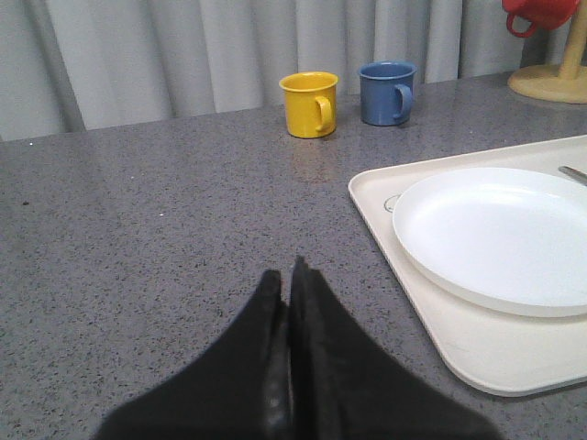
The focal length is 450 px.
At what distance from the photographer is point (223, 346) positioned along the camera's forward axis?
80 mm

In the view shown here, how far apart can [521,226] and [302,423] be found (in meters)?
0.363

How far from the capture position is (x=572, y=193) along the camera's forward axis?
40.0 cm

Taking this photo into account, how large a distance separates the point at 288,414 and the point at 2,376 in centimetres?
31.1

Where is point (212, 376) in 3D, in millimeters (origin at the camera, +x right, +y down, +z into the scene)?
(-13, 27, 69)

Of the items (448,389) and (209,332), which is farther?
(209,332)

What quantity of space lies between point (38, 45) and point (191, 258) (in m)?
0.450

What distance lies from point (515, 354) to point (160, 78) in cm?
59.3

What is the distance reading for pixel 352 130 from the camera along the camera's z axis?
611 millimetres

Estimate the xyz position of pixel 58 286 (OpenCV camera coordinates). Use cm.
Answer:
(-19.6, 7.2, 37.7)

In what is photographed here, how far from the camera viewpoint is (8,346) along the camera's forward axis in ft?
1.062

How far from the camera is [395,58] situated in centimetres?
72.0

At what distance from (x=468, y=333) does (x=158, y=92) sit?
56.3cm

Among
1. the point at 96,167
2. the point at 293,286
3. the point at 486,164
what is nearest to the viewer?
the point at 293,286

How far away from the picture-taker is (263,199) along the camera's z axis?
47.2cm

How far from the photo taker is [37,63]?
639mm

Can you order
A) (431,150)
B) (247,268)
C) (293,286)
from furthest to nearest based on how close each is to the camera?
(431,150)
(247,268)
(293,286)

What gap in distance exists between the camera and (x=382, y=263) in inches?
14.46

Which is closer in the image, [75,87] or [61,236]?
[61,236]

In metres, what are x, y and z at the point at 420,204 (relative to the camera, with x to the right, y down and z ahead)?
(0.118, 0.005, 0.422)

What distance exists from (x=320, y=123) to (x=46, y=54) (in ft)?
1.345

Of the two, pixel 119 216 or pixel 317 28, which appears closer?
pixel 119 216

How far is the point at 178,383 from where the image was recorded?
0.067 m
